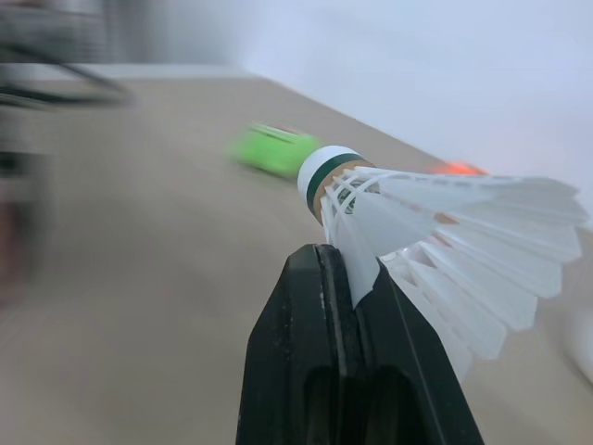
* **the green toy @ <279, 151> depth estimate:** 17 inches.
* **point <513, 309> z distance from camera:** 5 inches.
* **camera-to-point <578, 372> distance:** 10 inches.
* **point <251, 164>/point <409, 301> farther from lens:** Point <251, 164>.
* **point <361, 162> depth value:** 5 inches.
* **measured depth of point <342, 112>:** 29 inches.
